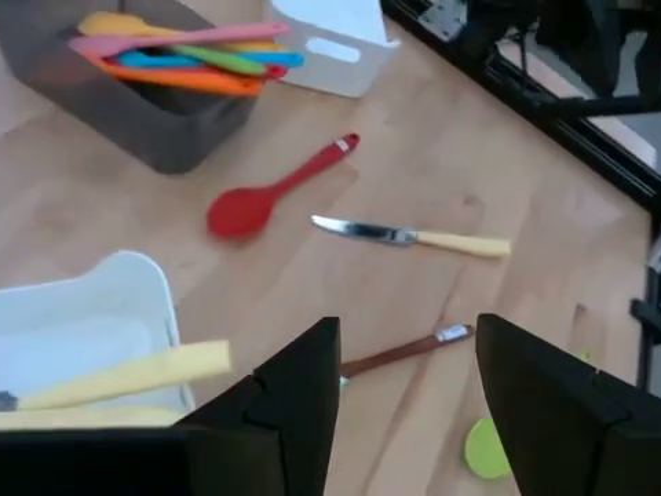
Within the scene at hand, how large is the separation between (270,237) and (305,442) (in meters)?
0.33

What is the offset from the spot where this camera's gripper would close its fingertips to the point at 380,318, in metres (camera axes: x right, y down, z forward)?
(0.026, 0.041, 0.277)

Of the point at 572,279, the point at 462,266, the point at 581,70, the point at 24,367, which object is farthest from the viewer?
the point at 572,279

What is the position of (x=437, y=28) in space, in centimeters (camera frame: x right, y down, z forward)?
(15.1, -31.0, 61.9)

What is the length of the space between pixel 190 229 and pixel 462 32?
48.4cm

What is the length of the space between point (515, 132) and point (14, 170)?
557 millimetres

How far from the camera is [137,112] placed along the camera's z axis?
0.33 m

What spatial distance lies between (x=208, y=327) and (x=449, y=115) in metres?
0.41

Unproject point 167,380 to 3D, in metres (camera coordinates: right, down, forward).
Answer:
(-0.080, 0.065, 0.225)

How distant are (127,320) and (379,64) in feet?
1.13

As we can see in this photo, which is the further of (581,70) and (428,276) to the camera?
(428,276)

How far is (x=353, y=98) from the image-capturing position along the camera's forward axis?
0.52 metres

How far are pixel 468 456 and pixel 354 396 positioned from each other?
0.10 metres

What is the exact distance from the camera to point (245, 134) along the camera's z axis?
0.44 meters

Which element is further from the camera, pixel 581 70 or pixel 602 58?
pixel 581 70

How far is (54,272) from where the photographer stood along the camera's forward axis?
1.050ft

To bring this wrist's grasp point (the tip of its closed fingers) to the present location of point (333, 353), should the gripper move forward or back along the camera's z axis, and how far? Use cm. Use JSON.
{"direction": "back", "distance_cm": 1.8}

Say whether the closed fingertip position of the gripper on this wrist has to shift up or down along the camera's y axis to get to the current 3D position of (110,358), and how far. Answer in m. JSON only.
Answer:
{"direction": "down", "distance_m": 0.053}

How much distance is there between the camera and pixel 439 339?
0.38 metres

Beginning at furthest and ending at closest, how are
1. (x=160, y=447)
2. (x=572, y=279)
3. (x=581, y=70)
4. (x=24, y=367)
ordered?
(x=572, y=279) → (x=24, y=367) → (x=581, y=70) → (x=160, y=447)

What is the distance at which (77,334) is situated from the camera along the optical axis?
304mm

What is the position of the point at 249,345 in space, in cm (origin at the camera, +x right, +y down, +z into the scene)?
(-6.0, 7.3, 33.8)

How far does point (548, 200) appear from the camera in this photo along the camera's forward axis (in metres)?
0.55

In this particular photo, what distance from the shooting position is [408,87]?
1.853ft

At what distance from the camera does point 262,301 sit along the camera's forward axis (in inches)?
14.11

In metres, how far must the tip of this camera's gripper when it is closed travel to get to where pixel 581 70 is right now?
0.21

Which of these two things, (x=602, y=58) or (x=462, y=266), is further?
(x=462, y=266)
